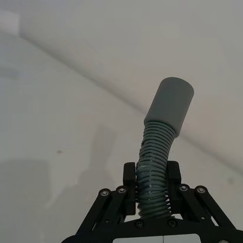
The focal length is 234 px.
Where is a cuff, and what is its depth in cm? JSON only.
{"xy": [170, 102], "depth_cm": 17.0}
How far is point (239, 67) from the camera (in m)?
0.312
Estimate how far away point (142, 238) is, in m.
0.108
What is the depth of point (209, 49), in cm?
31.3
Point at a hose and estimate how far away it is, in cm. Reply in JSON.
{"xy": [155, 163], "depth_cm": 15.9}
